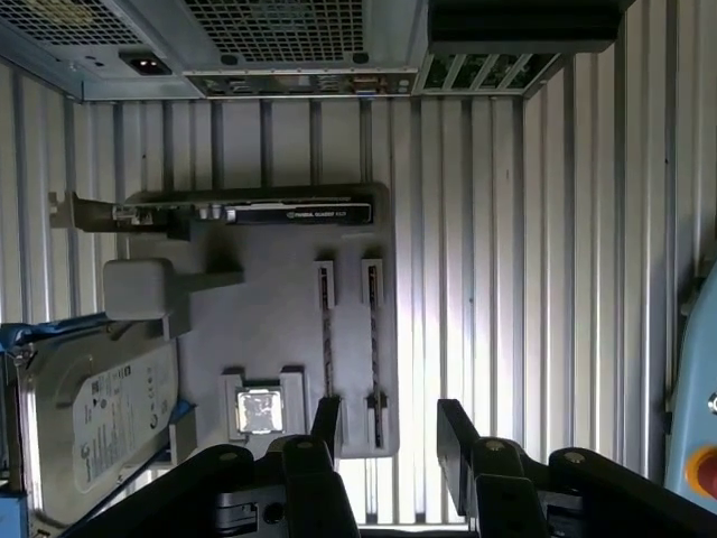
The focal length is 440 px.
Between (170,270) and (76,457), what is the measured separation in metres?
0.113

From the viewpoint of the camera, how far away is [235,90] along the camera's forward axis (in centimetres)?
32.3

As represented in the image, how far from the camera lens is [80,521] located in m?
0.230

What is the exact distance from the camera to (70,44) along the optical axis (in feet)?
0.918

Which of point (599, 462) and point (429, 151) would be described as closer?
point (599, 462)

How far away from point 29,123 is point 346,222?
0.279m

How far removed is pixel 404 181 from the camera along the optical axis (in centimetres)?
34.4

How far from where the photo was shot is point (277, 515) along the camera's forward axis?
0.103m

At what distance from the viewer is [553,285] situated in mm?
348

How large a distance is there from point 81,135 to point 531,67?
0.340 meters

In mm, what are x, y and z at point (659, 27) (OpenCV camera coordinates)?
(233, -191, 340)

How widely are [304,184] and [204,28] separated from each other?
0.132 meters

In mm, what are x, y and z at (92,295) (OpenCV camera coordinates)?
(-214, 17, 353)

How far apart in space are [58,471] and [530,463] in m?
0.225

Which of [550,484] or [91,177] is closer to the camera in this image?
[550,484]

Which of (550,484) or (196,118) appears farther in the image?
(196,118)

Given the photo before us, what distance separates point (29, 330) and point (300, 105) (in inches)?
9.27

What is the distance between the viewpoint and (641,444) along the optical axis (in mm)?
354

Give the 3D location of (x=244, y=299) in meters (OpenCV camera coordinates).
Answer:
(-0.089, 0.020, 0.344)

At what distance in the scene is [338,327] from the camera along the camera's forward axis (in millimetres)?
344

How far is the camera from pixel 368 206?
0.273 meters
